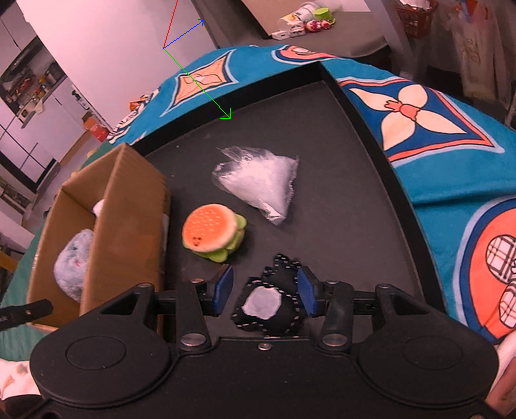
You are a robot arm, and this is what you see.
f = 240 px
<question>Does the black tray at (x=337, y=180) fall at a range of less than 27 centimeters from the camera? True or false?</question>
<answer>True.</answer>
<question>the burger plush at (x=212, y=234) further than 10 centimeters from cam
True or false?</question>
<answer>True.</answer>
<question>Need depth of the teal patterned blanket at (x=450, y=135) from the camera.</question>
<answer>18.7 centimeters.</answer>
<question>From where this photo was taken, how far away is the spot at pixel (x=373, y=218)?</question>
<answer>18.3 centimeters.</answer>
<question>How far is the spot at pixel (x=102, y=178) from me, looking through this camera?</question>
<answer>23.6 centimeters.</answer>
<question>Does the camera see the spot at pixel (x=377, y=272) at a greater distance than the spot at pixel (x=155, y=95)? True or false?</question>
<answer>False.</answer>
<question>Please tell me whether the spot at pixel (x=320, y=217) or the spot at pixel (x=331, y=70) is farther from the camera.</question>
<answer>The spot at pixel (x=331, y=70).</answer>
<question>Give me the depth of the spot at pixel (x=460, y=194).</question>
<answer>15.6 centimeters.</answer>
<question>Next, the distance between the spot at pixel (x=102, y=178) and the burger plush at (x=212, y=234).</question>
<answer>16.6 centimeters.</answer>
